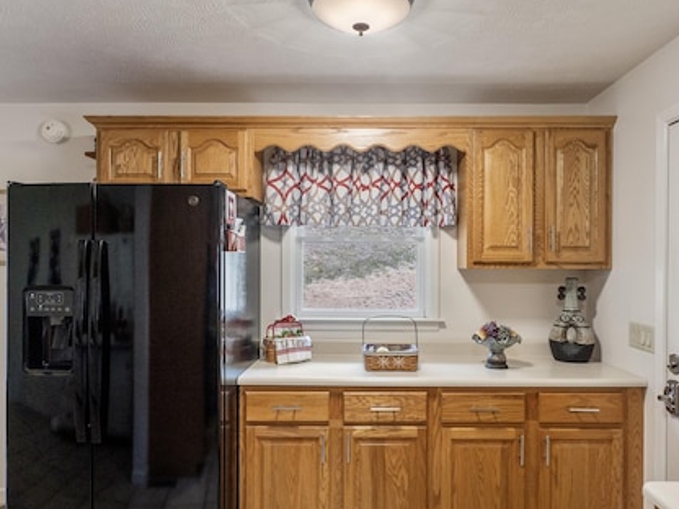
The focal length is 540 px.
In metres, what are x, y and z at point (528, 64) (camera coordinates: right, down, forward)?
(0.91, -0.91, 2.57)

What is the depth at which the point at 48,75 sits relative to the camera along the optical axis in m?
2.84

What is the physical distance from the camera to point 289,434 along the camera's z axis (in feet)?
8.41

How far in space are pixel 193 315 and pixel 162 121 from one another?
1.18 m

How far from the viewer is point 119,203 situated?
229 cm

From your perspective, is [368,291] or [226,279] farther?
[368,291]

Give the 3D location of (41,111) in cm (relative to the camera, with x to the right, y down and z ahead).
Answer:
(-177, -85, 333)

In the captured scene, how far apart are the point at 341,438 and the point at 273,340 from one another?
66 centimetres

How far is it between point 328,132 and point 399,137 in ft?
1.23

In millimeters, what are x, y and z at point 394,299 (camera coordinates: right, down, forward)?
(333, 271, 3250)

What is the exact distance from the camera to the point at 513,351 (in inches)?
124

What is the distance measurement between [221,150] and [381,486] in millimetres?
1887

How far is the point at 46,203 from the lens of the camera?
2.31 metres

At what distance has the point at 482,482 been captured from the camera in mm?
2519

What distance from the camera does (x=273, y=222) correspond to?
3159 millimetres

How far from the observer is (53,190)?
7.59ft

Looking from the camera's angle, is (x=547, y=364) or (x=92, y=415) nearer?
(x=92, y=415)

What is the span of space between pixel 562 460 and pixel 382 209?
160 centimetres

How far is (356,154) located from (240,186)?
0.70 metres

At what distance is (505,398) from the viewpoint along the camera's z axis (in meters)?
2.52

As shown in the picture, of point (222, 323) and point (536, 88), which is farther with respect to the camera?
point (536, 88)
